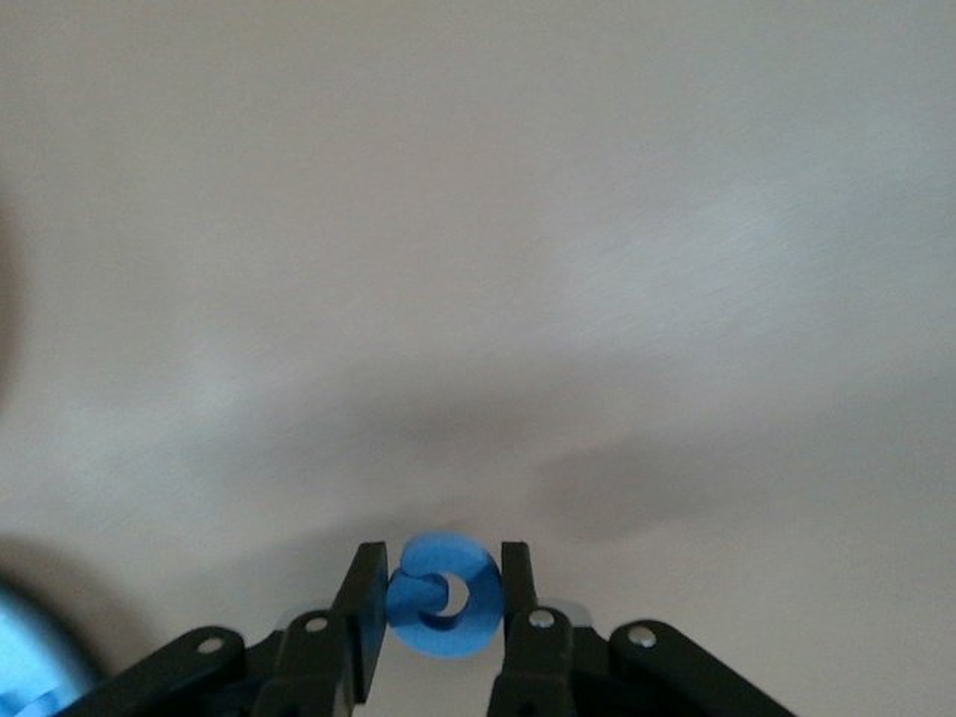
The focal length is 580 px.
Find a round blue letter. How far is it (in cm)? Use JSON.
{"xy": [444, 596], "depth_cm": 14.8}
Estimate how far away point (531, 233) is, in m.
0.213
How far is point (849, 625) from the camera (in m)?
0.202
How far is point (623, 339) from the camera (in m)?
0.209
